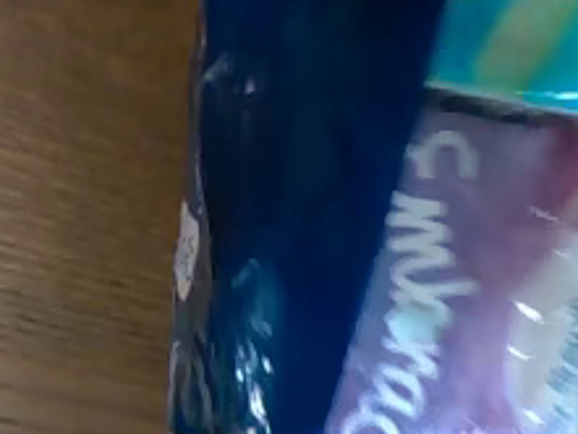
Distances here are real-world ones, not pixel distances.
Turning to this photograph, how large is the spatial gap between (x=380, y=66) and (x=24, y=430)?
11.7 cm

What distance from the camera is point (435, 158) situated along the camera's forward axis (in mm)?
101

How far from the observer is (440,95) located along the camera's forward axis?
0.098 metres

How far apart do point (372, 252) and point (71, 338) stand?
8.9 centimetres

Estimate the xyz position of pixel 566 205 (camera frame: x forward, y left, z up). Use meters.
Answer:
(0.104, -0.034, 0.001)

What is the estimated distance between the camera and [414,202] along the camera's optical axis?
101 mm

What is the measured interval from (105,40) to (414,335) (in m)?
0.083

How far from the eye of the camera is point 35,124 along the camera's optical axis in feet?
0.523

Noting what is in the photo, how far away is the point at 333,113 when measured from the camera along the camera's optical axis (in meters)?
0.099

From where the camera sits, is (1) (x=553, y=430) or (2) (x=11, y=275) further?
(2) (x=11, y=275)

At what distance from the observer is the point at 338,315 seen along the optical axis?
103mm

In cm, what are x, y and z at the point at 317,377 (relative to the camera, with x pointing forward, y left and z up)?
(10.5, -0.4, -2.0)

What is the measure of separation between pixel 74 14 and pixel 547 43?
90 mm

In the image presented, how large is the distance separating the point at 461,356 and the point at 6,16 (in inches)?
3.93

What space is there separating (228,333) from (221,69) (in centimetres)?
3.2

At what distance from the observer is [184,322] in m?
0.120

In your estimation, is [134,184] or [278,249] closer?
[278,249]

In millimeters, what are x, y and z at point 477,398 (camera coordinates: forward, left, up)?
(108, -25, -24)

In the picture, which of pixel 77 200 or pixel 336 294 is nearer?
pixel 336 294

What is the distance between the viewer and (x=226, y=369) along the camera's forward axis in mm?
109

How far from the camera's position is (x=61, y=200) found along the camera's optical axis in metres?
0.163
